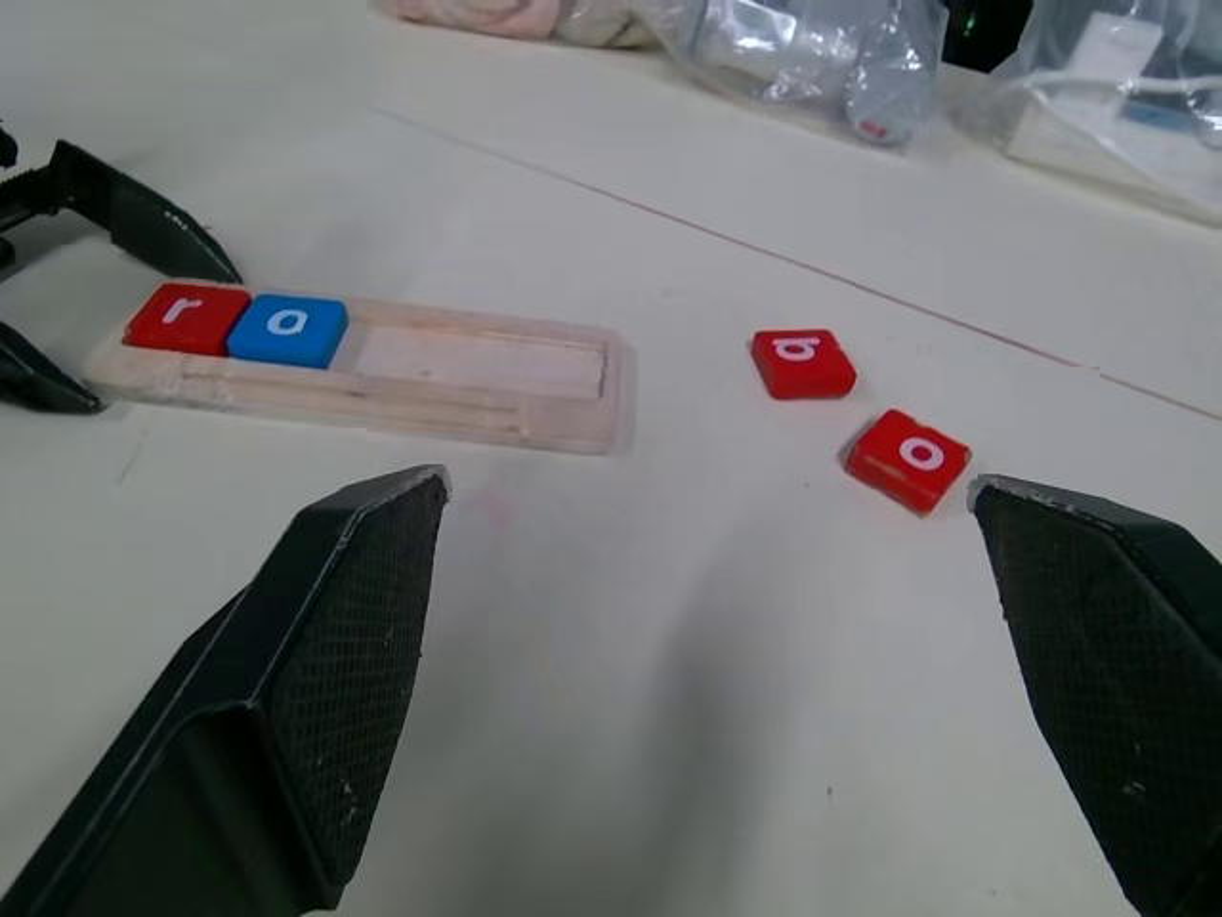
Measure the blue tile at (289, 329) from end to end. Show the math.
Actual span ≈ 3.4 cm
Endpoints: (237, 325), (343, 335)
Apparent span = √((343 - 237)² + (335 - 325)²) = 106 px
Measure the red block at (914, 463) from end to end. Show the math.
Actual span ≈ 3.0 cm
Endpoints: (864, 435), (950, 484)
Apparent span = √((950 - 864)² + (484 - 435)²) = 99 px
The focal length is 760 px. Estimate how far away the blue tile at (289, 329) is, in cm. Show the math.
Distance from the camera = focal length · actual span / apparent span = 760 · 3.4 / 106 = 24.4 cm
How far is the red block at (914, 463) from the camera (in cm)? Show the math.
Distance from the camera = focal length · actual span / apparent span = 760 · 3.0 / 99 = 23.0 cm
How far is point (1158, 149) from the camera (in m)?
0.430
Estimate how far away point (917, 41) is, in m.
0.456
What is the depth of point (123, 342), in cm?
24.3
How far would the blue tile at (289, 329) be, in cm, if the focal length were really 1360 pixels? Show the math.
Distance from the camera = focal length · actual span / apparent span = 1360 · 3.4 / 106 = 43.6 cm
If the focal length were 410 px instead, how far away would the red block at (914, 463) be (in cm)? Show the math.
Distance from the camera = focal length · actual span / apparent span = 410 · 3.0 / 99 = 12.4 cm
